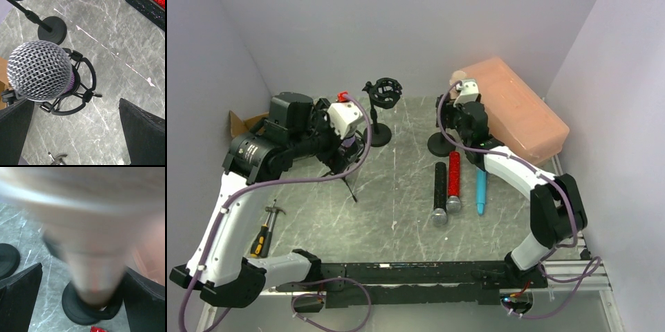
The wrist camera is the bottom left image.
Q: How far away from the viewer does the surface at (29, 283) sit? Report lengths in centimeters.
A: 12.0
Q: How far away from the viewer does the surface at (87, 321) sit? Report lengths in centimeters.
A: 31.7
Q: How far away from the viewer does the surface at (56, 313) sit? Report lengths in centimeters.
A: 33.9
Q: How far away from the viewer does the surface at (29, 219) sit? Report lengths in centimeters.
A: 48.3
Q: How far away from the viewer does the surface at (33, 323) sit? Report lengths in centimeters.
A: 32.9
